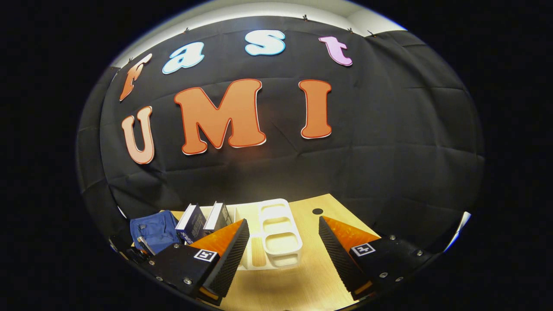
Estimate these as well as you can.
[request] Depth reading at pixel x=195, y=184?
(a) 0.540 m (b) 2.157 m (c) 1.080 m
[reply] (a) 0.540 m
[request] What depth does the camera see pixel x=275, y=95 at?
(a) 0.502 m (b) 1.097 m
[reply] (a) 0.502 m
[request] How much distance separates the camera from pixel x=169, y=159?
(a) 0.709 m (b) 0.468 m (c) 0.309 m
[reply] (b) 0.468 m
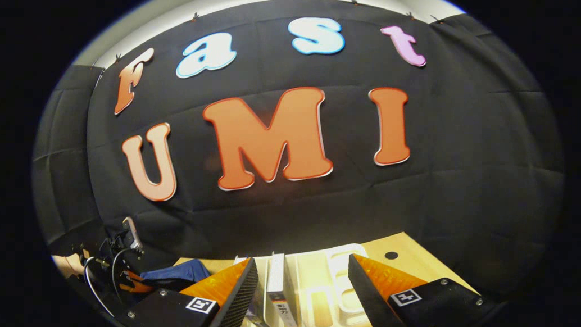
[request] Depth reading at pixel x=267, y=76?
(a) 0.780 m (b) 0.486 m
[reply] (b) 0.486 m
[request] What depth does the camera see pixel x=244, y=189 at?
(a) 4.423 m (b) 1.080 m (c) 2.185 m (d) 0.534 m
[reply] (d) 0.534 m
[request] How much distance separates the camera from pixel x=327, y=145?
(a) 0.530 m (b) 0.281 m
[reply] (a) 0.530 m
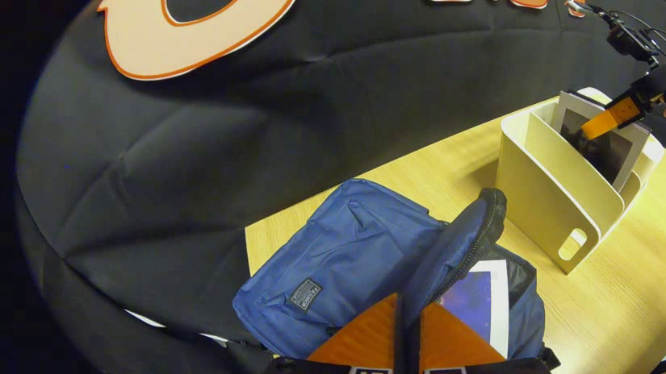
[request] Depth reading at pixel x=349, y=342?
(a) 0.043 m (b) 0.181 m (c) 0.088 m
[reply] (c) 0.088 m
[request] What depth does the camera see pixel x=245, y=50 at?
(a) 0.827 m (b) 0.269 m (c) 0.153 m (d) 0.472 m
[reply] (b) 0.269 m
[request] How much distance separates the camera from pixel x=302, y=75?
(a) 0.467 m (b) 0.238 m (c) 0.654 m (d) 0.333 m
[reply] (d) 0.333 m
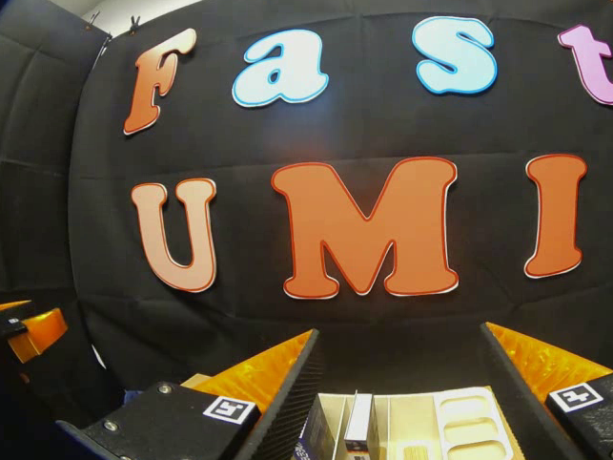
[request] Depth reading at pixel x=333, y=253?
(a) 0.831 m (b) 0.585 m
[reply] (b) 0.585 m
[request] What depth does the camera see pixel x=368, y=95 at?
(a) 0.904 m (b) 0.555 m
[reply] (b) 0.555 m
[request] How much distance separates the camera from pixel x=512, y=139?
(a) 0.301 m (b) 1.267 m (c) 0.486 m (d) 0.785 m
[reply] (c) 0.486 m
